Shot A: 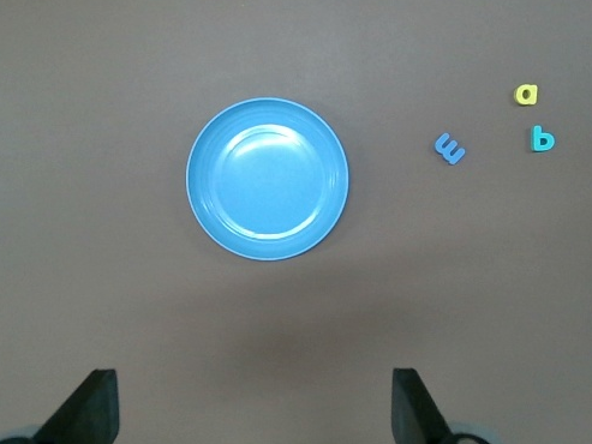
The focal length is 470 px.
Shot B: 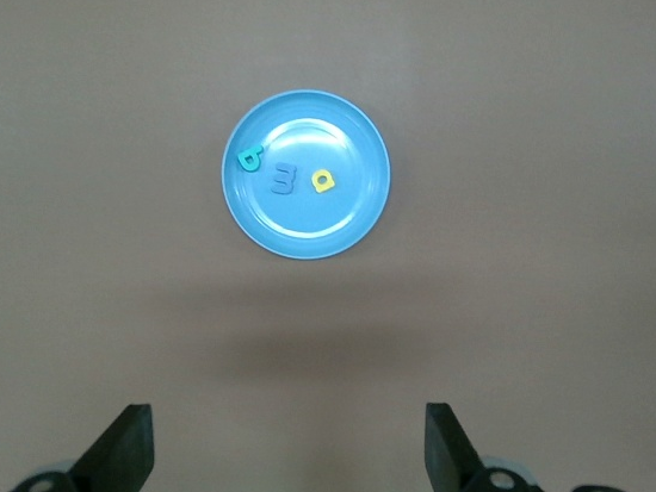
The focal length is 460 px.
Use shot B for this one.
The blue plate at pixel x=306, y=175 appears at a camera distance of 56.0 cm.
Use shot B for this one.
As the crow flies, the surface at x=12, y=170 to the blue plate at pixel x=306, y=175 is 36.2 cm.
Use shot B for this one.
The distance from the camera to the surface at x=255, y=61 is 54.4 cm.
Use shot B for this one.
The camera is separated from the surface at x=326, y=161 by 55.8 cm.
